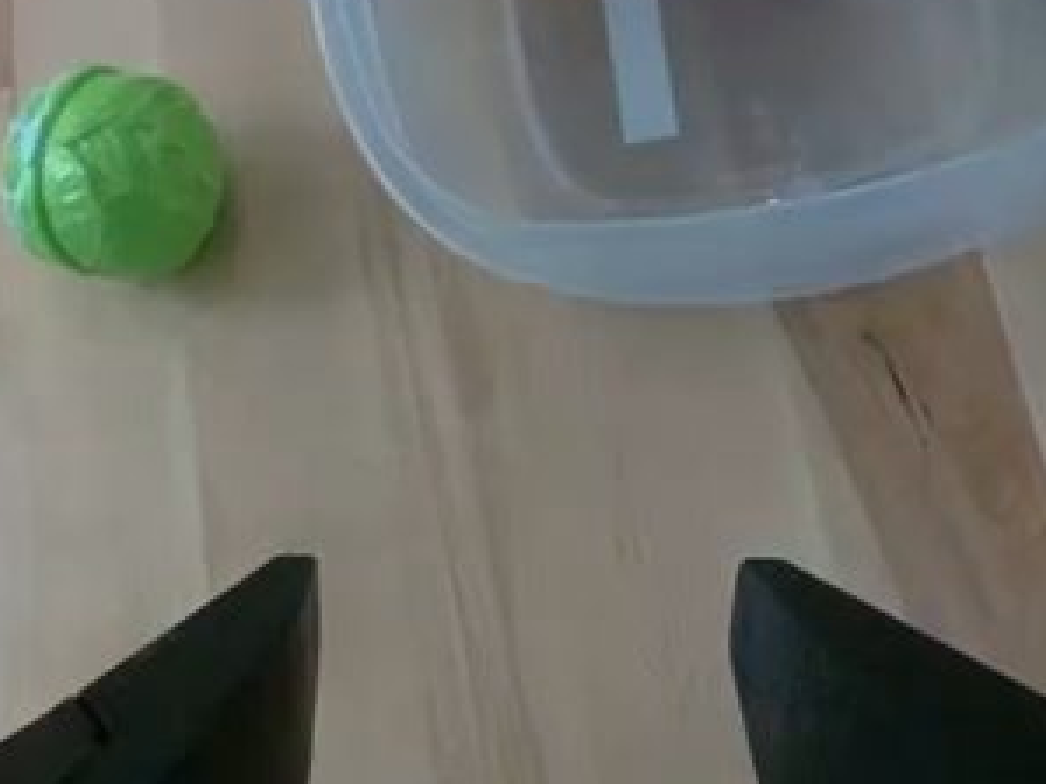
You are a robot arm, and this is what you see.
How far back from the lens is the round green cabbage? I'd say 9.8 inches.
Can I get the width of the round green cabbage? Around 2.0 inches across.
